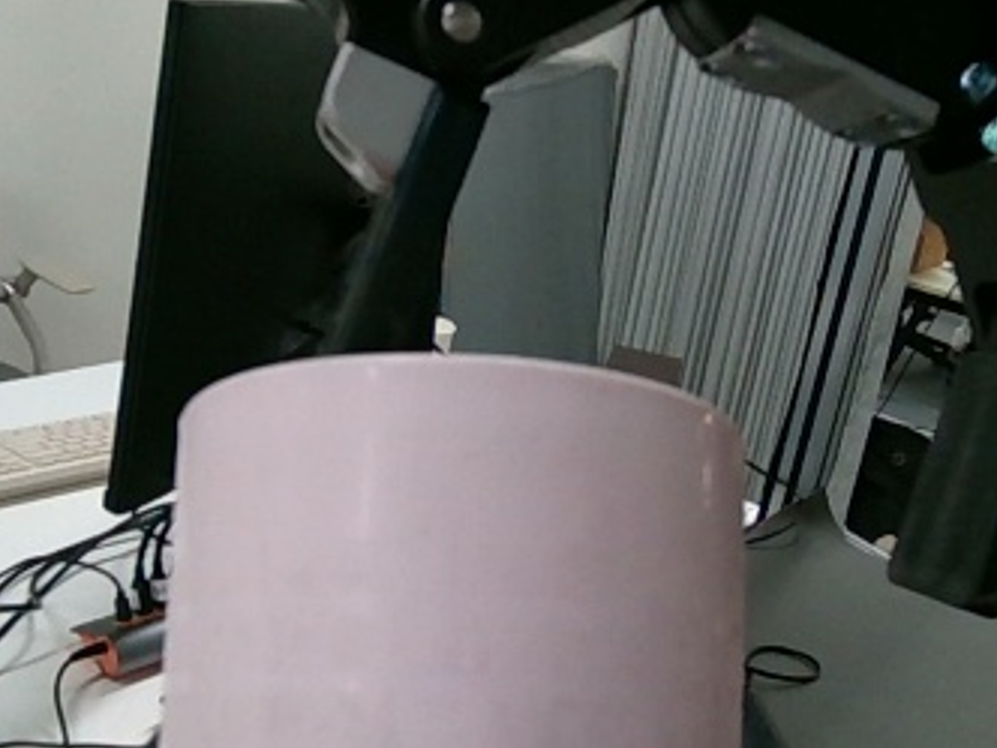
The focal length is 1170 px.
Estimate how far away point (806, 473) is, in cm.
121.7
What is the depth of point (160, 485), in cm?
74.9
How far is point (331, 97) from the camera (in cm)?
15.4
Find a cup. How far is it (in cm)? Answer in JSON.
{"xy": [454, 659], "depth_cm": 10.5}
